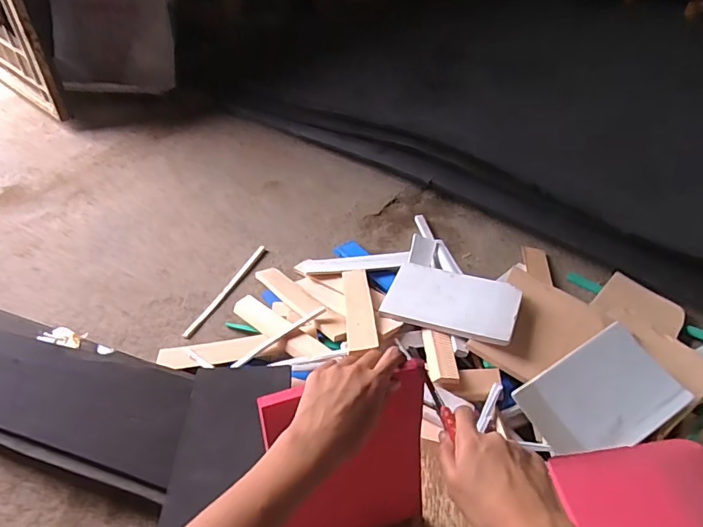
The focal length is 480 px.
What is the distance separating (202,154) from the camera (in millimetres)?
1459

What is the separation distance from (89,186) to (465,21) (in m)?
1.328

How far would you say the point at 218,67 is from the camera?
1910 mm

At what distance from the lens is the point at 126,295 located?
39.09 inches

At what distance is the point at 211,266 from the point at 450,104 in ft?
3.173

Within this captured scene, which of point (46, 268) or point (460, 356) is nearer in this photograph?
point (460, 356)

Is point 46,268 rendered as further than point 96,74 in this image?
No

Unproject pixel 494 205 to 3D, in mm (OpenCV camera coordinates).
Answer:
(350, -143, 1183)

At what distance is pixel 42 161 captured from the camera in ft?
4.557

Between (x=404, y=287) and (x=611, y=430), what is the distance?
1.290 ft

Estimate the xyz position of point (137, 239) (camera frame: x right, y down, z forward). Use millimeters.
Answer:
(-497, -55, 1119)

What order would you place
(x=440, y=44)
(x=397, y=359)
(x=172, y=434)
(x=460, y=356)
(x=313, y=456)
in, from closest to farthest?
(x=313, y=456)
(x=397, y=359)
(x=172, y=434)
(x=460, y=356)
(x=440, y=44)

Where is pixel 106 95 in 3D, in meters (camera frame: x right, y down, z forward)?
(-0.834, -0.570, 1.640)

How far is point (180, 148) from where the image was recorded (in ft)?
4.823

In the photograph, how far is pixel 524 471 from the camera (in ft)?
1.176

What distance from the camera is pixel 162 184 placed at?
131.8cm

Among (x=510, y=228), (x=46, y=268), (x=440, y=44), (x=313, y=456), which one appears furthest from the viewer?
(x=440, y=44)

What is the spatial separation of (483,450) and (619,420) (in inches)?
18.18

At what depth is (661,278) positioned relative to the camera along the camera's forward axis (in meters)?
1.002

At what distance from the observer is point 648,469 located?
662 millimetres

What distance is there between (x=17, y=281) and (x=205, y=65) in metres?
1.238

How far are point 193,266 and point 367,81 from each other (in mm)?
1077

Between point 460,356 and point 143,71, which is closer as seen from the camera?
point 460,356
